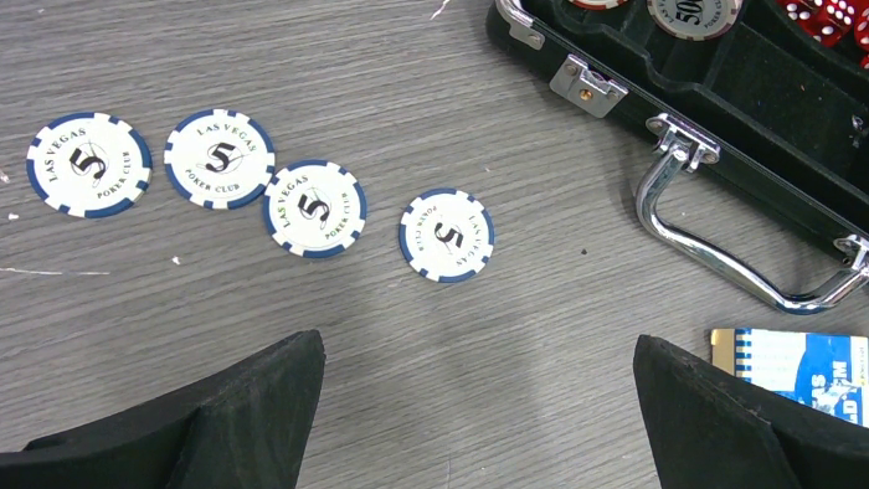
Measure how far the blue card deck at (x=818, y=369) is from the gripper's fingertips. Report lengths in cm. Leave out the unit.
17.6
